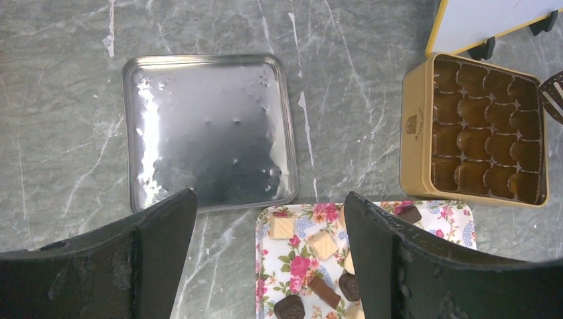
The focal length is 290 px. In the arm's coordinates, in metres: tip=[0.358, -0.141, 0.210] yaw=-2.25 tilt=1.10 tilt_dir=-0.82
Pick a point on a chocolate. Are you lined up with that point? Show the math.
Chocolate: at (286, 306)
Going straight down, the gripper lands at: (232, 207)
Offset right in the image: about 0.064 m
Offset up in the image: about -0.110 m
Image right, in the arm's axes = (cos(yaw), sin(yaw)) = (cos(-2.25), sin(-2.25)) = (-0.628, -0.778)
Image up, in the arm's axes = (-sin(yaw), cos(yaw)) = (0.778, -0.628)
Move = offset right * image right + offset up * image up = 0.064 * (-0.628, -0.778) + (-0.110) * (0.778, -0.628) = (-0.126, 0.019) m
New position = tip + move = (0.358, -0.141) + (-0.126, 0.019) = (0.232, -0.122) m
Distance to move = sqrt((-0.126)^2 + 0.019^2) = 0.127 m
Lined up (within 0.02 m)? 0.127 >= 0.02, so no
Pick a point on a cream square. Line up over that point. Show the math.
Cream square: at (321, 242)
Going straight down, the gripper lands at: (232, 207)
Offset right in the image: about 0.105 m
Offset up in the image: about -0.040 m
Image right, in the arm's axes = (cos(yaw), sin(yaw)) = (cos(-2.25), sin(-2.25)) = (-0.628, -0.778)
Image up, in the arm's axes = (-sin(yaw), cos(yaw)) = (0.778, -0.628)
Move = offset right * image right + offset up * image up = 0.105 * (-0.628, -0.778) + (-0.040) * (0.778, -0.628) = (-0.097, -0.057) m
New position = tip + move = (0.358, -0.141) + (-0.097, -0.057) = (0.261, -0.198) m
Distance to move = sqrt((-0.097)^2 + (-0.057)^2) = 0.113 m
Lined up already (within 0.02 m)? 0.113 >= 0.02, so no
